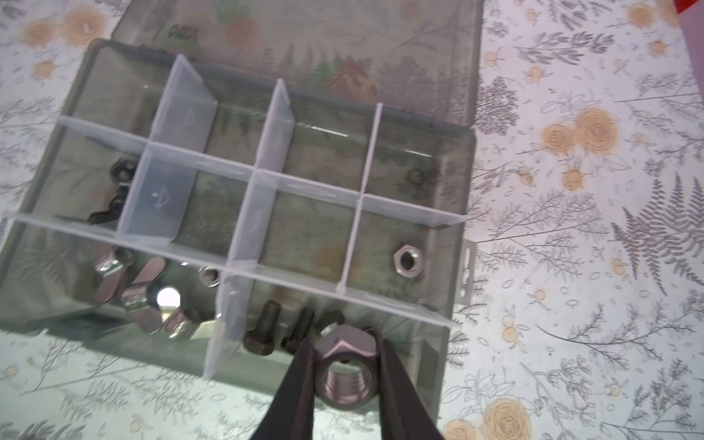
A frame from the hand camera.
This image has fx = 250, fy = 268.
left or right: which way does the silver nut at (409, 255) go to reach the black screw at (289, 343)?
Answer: left
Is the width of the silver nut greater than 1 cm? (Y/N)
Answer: Y
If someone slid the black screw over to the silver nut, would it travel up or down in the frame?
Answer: up
